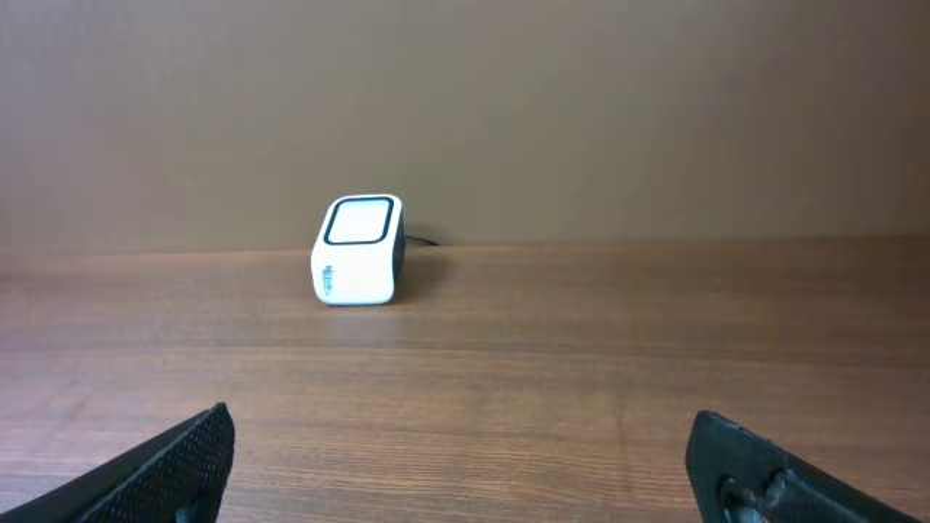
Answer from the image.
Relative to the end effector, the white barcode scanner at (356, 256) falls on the left.
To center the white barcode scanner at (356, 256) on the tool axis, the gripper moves 11.2 centimetres to the left and 13.1 centimetres down.
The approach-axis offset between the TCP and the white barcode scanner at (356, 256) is 37.9 centimetres.
